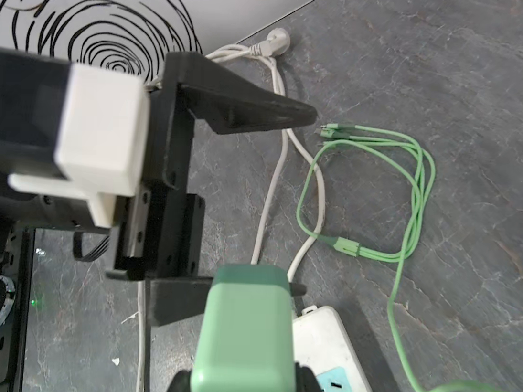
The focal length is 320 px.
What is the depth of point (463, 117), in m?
0.33
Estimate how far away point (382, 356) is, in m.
0.27
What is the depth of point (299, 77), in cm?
42.9
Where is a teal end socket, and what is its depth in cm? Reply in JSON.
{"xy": [242, 379], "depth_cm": 7.5}
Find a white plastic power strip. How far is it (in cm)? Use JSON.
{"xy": [325, 351], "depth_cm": 26.2}
